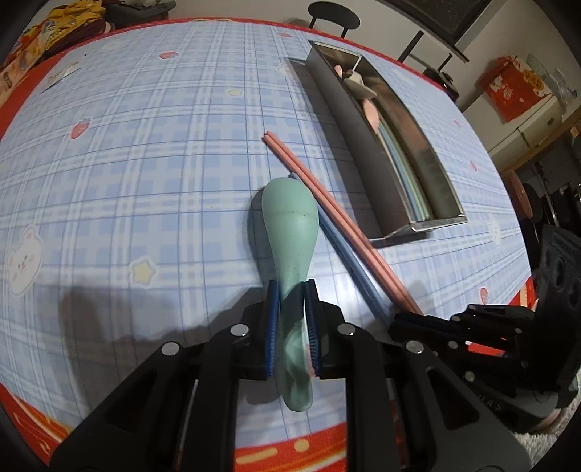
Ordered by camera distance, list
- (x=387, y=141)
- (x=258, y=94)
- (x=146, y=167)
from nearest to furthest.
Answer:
1. (x=146, y=167)
2. (x=258, y=94)
3. (x=387, y=141)

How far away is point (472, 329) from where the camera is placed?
110 mm

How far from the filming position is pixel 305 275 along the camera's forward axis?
0.414 ft

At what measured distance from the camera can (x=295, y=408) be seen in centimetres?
9.1

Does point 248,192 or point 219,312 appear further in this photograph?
point 248,192

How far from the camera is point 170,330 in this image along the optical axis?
109 millimetres

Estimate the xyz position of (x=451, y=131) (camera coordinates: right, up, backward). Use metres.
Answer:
(0.336, 0.214, -0.343)

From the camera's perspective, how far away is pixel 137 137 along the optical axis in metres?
0.145

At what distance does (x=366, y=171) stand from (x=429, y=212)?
3.41 inches

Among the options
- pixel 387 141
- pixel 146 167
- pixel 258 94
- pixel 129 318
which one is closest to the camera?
pixel 129 318

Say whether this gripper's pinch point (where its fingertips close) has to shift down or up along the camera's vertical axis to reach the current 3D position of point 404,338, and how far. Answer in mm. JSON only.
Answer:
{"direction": "down", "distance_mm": 40}

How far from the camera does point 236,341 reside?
0.237ft

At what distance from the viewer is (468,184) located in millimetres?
279

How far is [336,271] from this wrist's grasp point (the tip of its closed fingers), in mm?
40

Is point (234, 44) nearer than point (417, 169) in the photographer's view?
No

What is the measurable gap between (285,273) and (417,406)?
0.093 meters

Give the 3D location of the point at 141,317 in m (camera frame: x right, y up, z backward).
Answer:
(-0.090, -0.051, -0.106)

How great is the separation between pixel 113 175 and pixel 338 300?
0.193 m

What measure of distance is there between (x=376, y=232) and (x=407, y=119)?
0.498ft

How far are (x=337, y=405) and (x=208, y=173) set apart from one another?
7.48 inches

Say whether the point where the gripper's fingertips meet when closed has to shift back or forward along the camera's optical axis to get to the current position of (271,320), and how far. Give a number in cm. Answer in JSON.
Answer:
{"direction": "back", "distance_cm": 4.4}

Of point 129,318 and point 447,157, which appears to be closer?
point 129,318

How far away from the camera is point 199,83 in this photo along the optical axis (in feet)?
0.611

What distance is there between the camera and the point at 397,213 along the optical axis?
0.155 metres

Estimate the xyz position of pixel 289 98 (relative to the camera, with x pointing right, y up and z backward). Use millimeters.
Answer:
(-1, 146, -211)

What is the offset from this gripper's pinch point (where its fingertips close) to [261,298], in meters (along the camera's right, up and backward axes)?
(-0.018, -0.005, -0.003)

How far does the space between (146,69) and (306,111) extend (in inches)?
8.30
